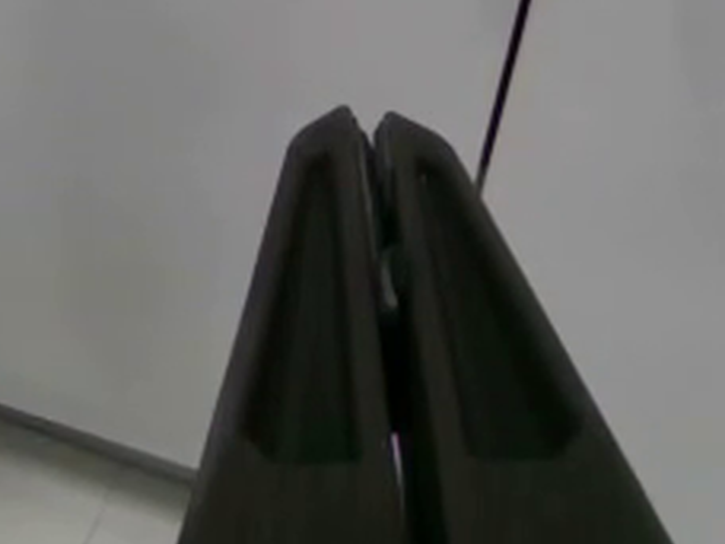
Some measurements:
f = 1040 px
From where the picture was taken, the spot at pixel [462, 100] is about 18.0 inches away.
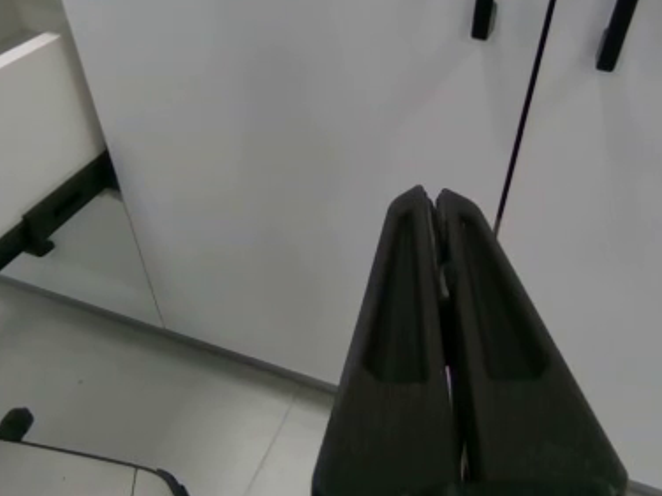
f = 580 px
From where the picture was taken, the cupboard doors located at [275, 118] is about 19.2 inches away.
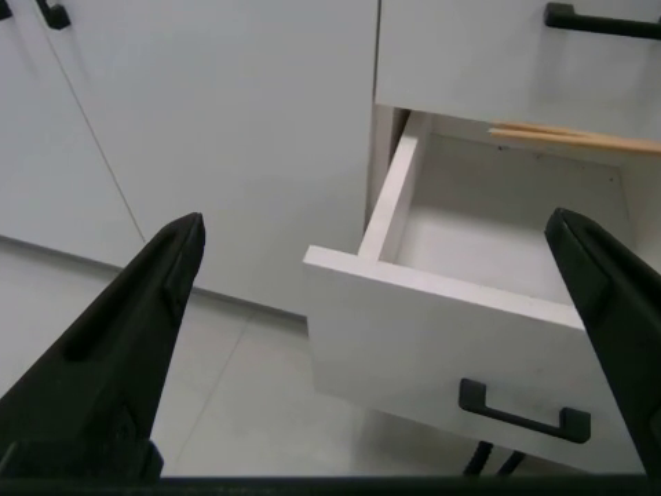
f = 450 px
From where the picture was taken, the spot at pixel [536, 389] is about 13.7 inches away.
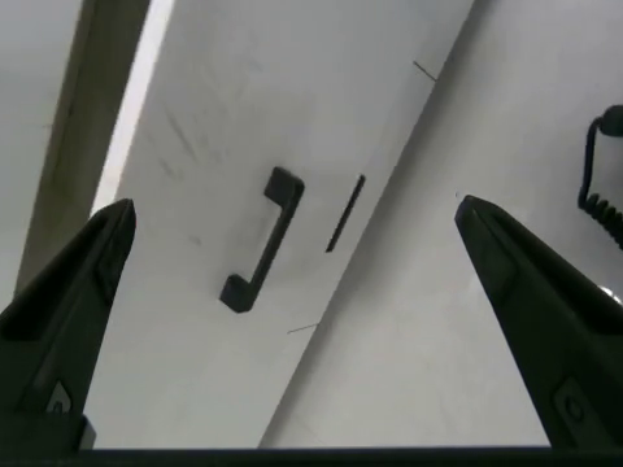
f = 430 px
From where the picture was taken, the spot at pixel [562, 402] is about 3.5 inches away.
